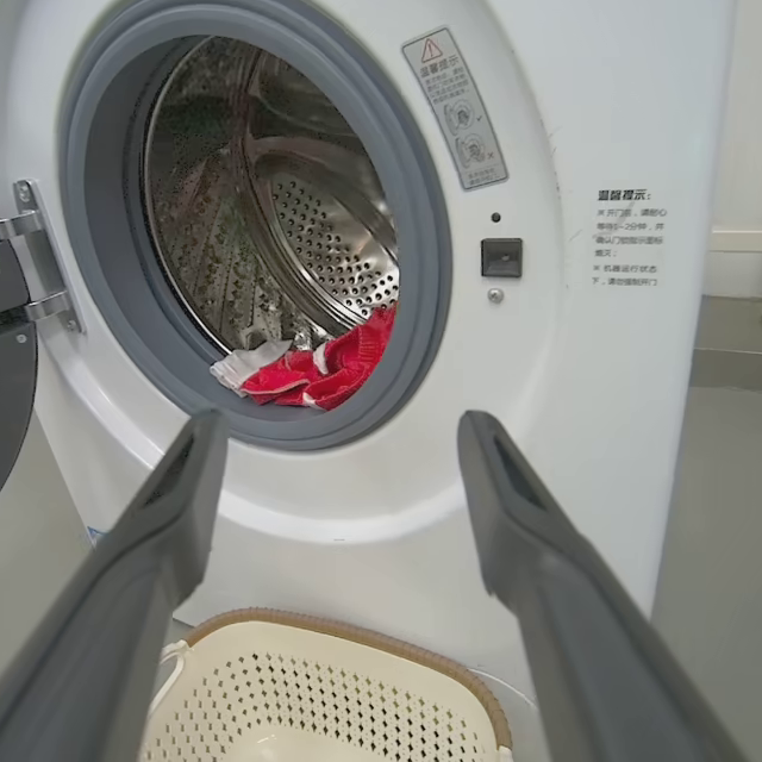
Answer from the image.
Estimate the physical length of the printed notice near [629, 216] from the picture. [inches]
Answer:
Probably 1.9 inches.
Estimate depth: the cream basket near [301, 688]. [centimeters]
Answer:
The depth is 53.5 centimeters.
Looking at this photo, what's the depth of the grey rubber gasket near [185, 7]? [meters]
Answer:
Somewhere near 0.351 meters.
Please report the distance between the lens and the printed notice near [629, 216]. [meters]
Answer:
Maybe 0.271 meters.
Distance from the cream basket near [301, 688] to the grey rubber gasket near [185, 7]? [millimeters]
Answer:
~564 millimeters
